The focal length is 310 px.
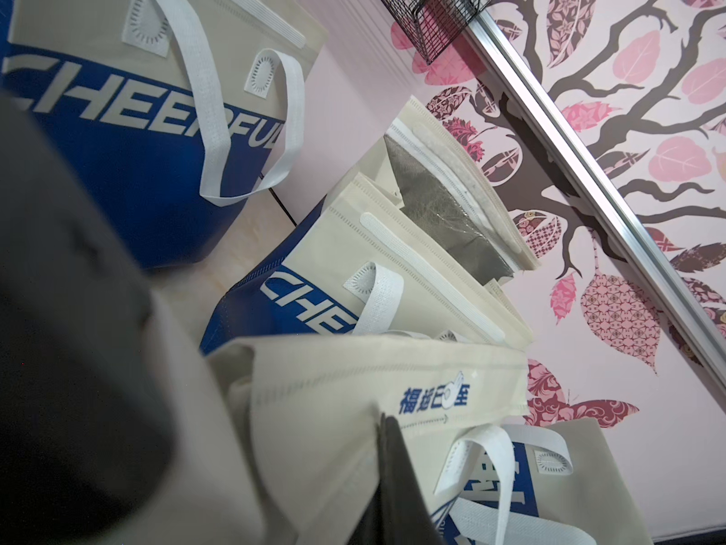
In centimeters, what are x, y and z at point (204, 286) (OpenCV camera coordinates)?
(-18.5, 1.5, 36.9)

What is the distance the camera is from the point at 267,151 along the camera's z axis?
295 millimetres

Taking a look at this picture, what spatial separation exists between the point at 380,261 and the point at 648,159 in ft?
1.48

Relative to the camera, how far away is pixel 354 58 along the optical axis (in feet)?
1.66

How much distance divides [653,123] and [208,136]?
53.7 centimetres

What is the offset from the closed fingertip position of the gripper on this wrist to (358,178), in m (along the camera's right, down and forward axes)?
(-0.008, -0.102, 0.092)

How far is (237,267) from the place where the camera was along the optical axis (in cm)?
41.9

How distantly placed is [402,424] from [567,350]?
52.7 cm

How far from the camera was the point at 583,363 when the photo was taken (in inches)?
19.79

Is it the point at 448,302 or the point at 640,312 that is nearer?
the point at 448,302

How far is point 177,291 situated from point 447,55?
482 mm

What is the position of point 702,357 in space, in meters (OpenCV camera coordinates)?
(0.492, 0.114, 0.424)

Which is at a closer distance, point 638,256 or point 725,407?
point 638,256

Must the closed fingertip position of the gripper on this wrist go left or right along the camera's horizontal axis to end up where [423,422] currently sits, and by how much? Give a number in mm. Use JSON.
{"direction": "right", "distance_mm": 18}

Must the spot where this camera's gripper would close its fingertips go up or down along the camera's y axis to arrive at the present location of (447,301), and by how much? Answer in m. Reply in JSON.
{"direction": "up", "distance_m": 0.027}

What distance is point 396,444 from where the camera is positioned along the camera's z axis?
0.08 metres

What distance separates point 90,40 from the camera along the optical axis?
0.15m

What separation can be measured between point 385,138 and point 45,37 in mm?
194

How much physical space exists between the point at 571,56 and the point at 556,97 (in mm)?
49

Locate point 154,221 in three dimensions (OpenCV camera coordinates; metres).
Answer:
(-0.168, -0.039, 0.254)

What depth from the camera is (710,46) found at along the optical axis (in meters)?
0.35

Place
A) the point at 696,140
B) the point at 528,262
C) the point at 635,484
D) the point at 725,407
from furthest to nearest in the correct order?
the point at 635,484, the point at 725,407, the point at 696,140, the point at 528,262

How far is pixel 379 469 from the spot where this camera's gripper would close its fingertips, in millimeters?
24

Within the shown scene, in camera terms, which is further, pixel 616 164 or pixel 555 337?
pixel 555 337

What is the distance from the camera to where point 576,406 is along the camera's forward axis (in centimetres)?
52.5

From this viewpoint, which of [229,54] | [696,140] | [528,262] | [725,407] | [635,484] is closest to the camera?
[229,54]

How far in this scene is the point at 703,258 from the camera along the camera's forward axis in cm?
40.6
